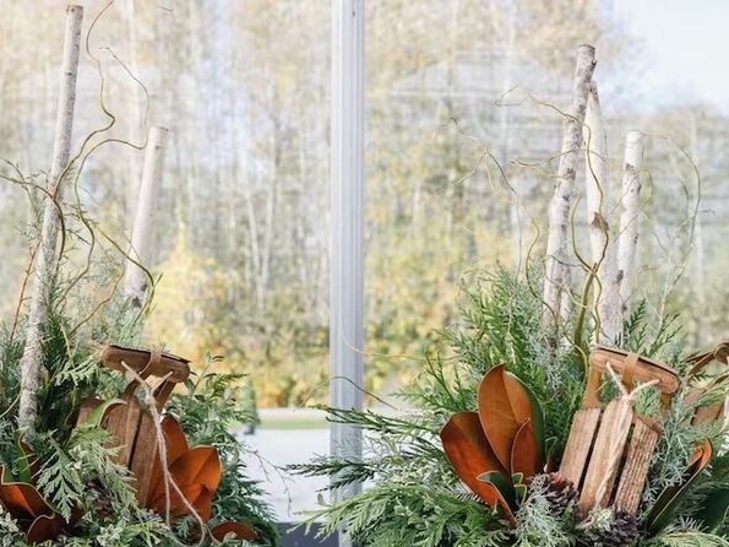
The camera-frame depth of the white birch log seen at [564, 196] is 2.61 meters.
